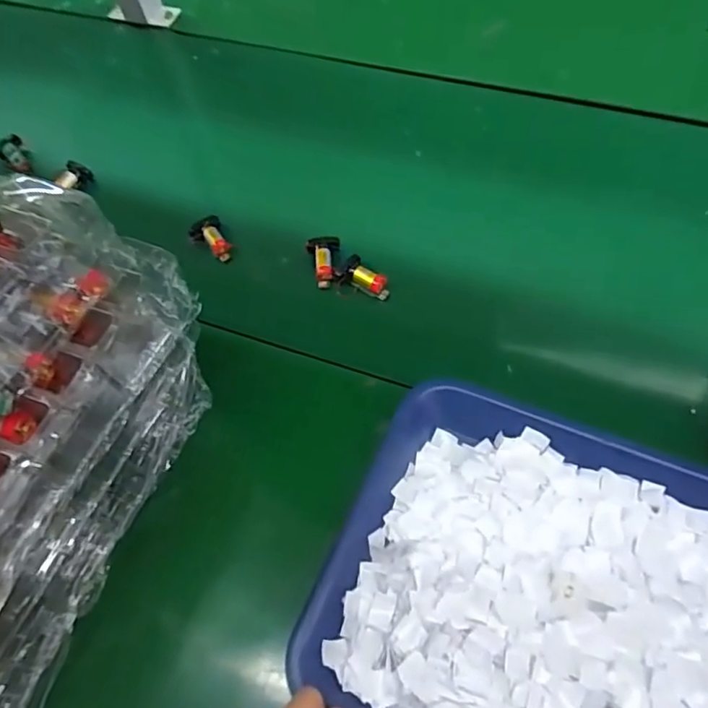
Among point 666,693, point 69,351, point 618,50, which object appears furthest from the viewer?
point 618,50

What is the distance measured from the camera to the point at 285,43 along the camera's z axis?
77.1cm

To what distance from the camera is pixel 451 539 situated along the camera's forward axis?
0.404m

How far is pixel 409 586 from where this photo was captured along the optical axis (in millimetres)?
385

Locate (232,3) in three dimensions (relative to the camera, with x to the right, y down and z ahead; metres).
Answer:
(-0.172, -0.500, 0.809)

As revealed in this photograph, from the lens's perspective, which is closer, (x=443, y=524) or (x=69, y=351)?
(x=69, y=351)

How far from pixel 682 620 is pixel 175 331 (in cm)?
36.4

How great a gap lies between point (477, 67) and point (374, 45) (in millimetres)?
139

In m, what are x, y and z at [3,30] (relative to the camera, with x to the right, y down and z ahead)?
(-0.527, -0.487, 0.856)

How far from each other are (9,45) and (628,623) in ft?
3.496

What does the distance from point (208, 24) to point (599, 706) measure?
88.1cm

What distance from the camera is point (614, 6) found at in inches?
27.69

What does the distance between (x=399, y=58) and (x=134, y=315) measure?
595mm

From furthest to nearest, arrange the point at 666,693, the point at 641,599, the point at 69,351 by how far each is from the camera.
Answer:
1. the point at 641,599
2. the point at 666,693
3. the point at 69,351

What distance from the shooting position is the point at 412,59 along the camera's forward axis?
29.02 inches

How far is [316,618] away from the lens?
1.216 feet

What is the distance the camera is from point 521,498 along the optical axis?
416mm

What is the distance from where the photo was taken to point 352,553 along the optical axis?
15.54 inches

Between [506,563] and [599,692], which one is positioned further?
[506,563]

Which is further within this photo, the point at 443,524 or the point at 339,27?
the point at 339,27

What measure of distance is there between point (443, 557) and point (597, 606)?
10.3 centimetres

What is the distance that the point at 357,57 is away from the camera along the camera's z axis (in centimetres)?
74.9

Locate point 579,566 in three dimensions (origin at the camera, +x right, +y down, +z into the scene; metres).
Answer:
(0.154, 0.145, 0.388)
